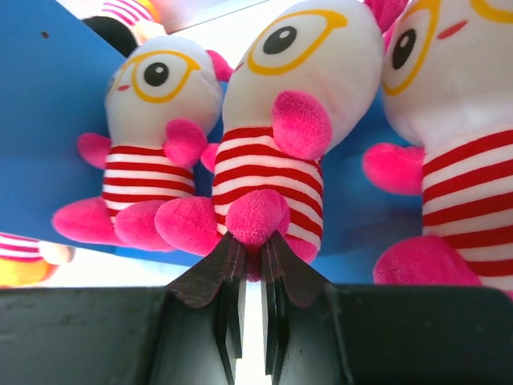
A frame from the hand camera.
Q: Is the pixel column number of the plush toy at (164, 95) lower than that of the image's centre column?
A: yes
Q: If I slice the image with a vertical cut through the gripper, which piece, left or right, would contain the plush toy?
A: left
